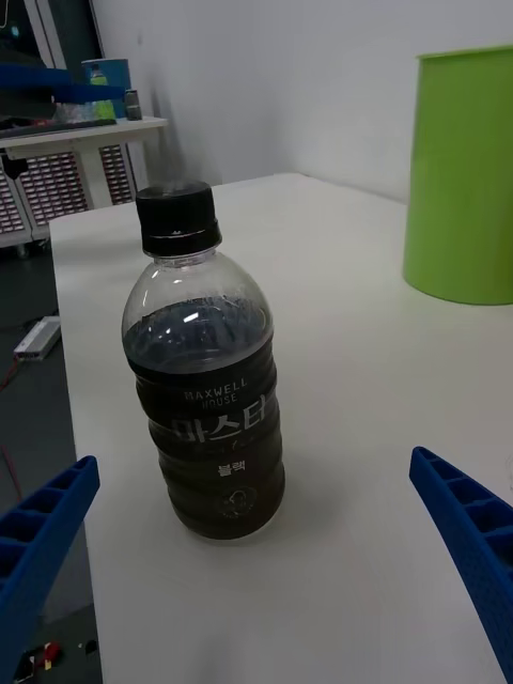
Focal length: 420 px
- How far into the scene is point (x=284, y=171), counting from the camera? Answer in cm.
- Approx. 112.0 cm
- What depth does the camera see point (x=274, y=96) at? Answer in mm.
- Approx. 1064 mm
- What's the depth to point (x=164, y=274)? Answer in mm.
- Approx. 169 mm
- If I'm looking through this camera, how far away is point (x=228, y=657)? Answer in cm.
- Approx. 18.5 cm
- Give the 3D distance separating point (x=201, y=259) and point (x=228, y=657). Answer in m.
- Approx. 0.175 m
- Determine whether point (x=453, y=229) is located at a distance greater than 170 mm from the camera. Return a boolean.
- True
